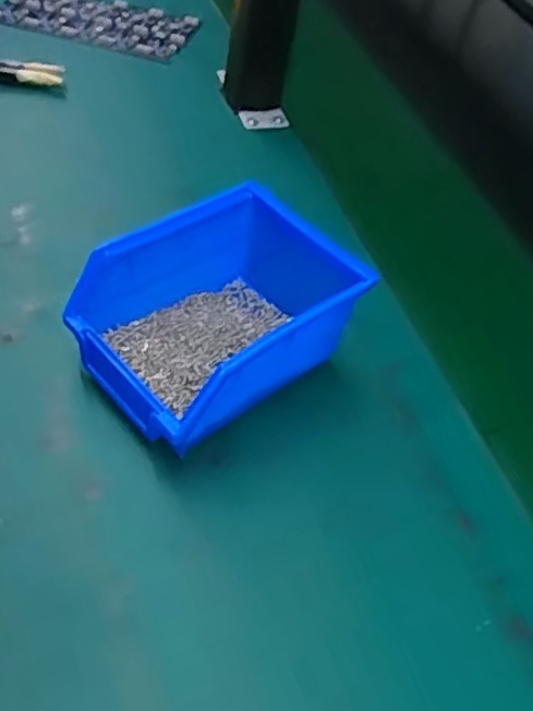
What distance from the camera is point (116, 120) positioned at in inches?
23.68

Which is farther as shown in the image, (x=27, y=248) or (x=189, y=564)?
(x=27, y=248)

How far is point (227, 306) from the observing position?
448 millimetres

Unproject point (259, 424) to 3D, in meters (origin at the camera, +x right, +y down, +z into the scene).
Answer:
(-0.005, 0.040, 0.401)

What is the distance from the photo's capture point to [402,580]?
0.35m

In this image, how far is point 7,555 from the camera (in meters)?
0.33

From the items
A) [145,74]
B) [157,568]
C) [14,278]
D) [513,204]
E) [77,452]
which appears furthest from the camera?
[513,204]

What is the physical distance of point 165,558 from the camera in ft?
1.12

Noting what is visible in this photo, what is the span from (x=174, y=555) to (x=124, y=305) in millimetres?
147

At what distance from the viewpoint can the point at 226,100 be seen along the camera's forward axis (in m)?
0.63

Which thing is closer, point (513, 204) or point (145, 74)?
point (145, 74)

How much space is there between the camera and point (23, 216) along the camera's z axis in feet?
1.60

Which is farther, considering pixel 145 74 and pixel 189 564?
pixel 145 74

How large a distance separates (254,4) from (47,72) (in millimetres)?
184

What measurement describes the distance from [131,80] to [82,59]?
53 millimetres

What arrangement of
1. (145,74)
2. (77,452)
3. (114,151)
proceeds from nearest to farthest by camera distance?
(77,452) → (114,151) → (145,74)

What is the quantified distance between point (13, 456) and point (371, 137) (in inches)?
18.10

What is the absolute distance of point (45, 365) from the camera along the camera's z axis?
1.323ft

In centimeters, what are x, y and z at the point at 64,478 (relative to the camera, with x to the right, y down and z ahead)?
(-10.7, 6.4, 36.1)

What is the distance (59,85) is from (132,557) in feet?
1.42

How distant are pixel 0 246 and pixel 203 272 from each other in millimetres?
142

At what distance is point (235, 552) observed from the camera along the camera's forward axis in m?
0.35

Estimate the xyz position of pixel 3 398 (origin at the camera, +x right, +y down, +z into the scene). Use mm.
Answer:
(-148, 24, 384)
